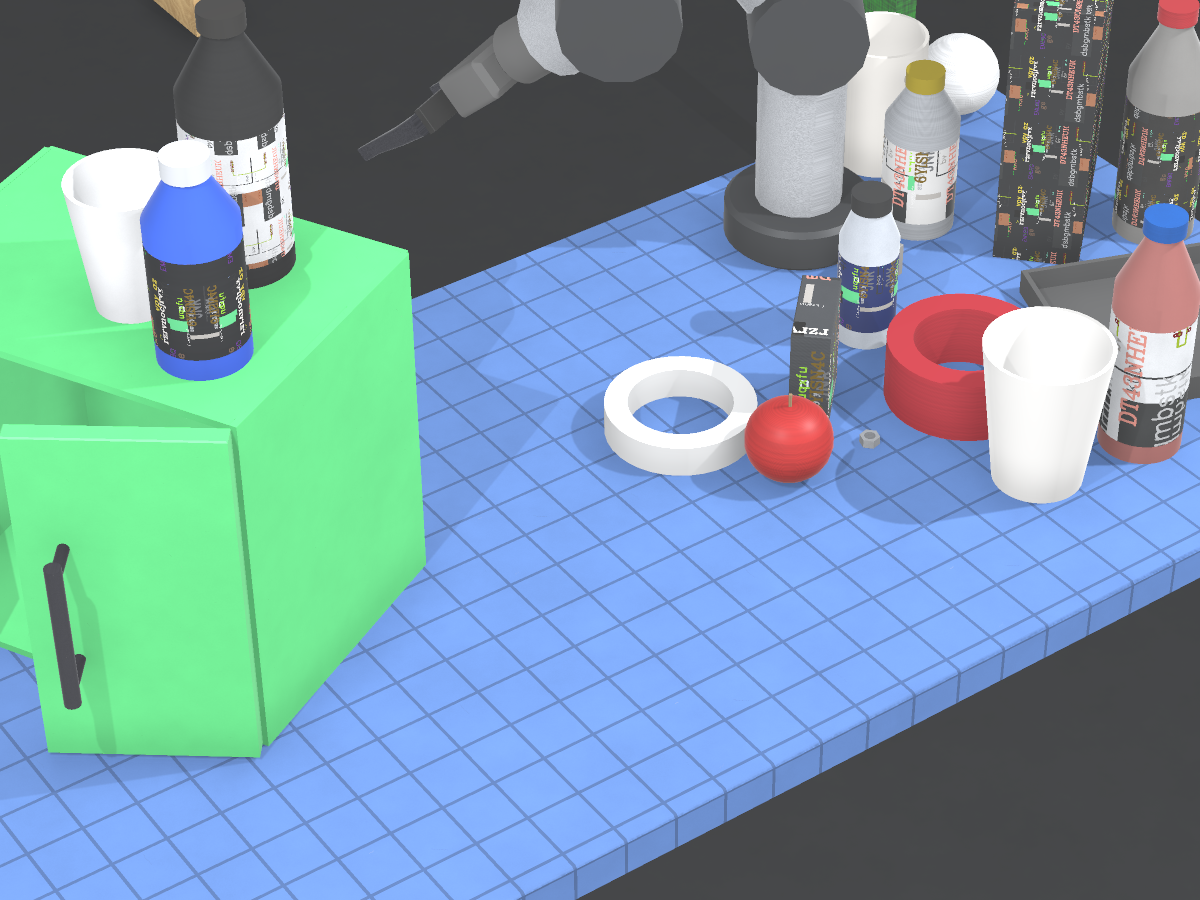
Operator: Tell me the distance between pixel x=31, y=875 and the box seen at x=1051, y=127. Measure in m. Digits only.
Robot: 0.95
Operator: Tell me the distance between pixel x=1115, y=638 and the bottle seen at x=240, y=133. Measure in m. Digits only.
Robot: 1.80
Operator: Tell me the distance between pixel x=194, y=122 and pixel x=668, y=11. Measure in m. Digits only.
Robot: 0.42
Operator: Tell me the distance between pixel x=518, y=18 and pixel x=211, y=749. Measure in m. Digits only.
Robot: 0.59
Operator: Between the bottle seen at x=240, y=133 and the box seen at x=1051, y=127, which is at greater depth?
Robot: box
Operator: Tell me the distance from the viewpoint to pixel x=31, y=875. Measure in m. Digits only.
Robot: 1.89
